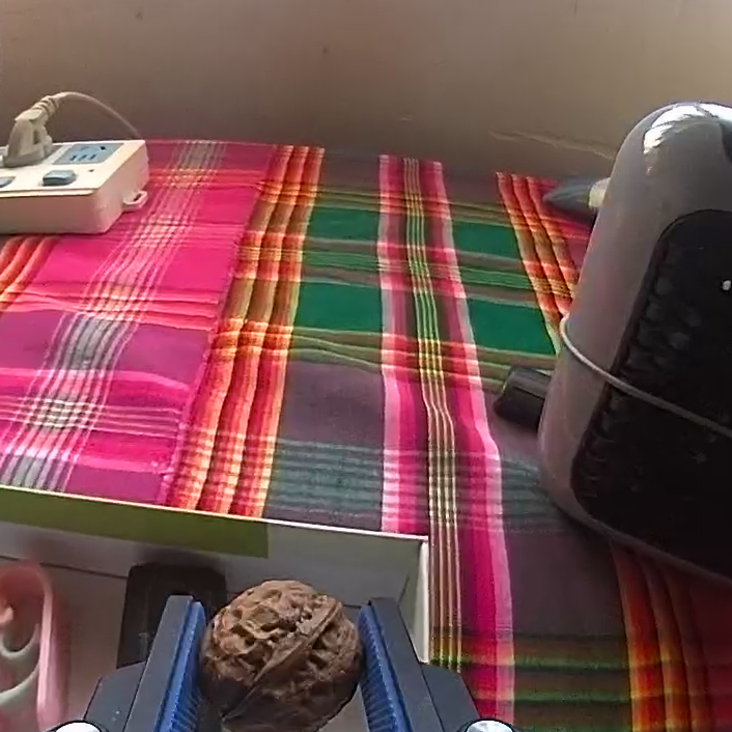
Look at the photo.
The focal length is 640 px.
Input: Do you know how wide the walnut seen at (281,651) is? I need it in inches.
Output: Approximately 1.1 inches.
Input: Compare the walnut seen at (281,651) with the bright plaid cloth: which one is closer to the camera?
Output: The walnut.
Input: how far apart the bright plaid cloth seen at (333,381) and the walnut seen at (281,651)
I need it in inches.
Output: Approximately 5.7 inches.
